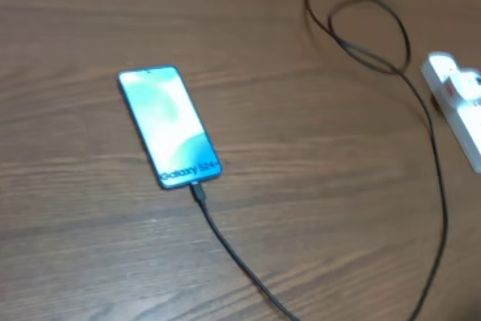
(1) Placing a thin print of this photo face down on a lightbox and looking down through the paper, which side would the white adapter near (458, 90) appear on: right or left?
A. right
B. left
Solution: B
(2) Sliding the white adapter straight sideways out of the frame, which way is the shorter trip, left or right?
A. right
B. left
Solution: A
